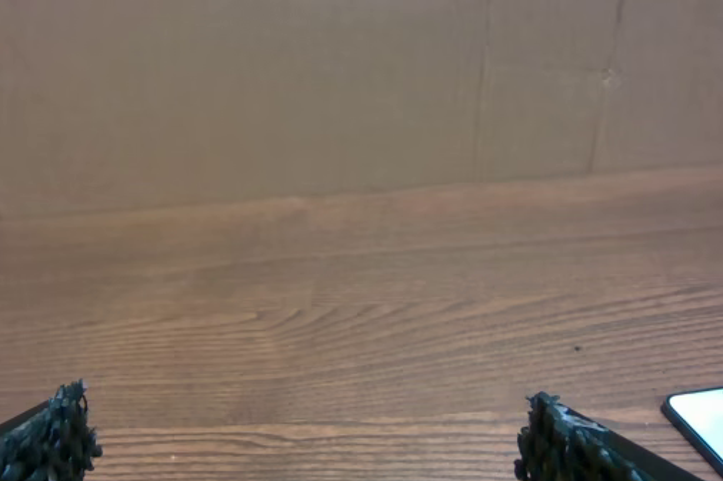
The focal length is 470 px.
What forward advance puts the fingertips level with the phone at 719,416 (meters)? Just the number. 0.125
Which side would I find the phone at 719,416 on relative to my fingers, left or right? right
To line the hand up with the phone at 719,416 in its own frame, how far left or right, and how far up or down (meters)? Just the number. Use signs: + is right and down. 0.232, 0.124
